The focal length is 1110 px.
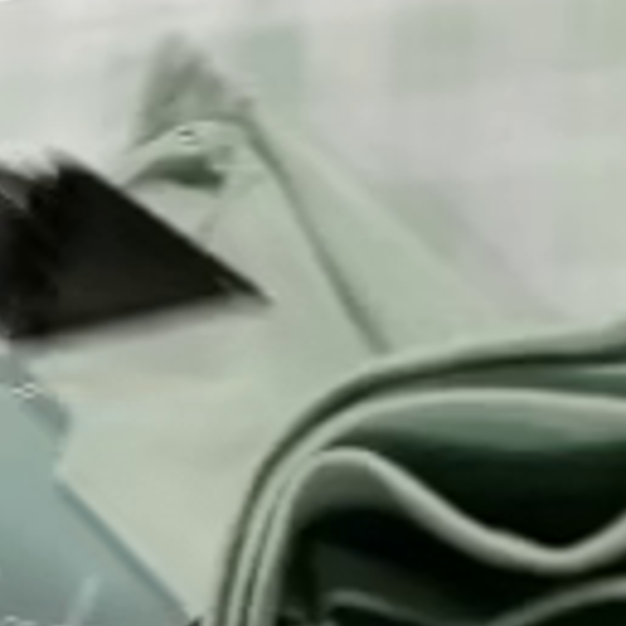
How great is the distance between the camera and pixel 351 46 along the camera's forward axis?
0.50 meters

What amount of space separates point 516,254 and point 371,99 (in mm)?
99

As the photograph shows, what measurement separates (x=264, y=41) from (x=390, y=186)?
10.3 cm

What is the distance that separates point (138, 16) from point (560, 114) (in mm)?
226

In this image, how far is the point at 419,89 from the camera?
1.587 feet

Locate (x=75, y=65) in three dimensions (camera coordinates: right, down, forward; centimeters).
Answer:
(-12.2, -12.6, 57.8)

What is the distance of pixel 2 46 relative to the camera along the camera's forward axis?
605mm

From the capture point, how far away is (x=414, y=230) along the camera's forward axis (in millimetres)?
467

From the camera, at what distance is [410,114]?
48.3 cm

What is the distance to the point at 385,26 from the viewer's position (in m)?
0.50

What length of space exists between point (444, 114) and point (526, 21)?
4.6 cm

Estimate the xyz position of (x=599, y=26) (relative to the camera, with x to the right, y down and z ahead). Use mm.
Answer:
(109, -109, 455)

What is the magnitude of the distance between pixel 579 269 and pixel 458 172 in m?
0.07

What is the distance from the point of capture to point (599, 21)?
455 mm

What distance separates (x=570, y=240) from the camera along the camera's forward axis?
439 mm

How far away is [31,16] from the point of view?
60.1cm

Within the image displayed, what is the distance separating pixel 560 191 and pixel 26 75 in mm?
296

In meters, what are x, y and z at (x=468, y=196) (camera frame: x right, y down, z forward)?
(0.062, -0.046, 0.461)
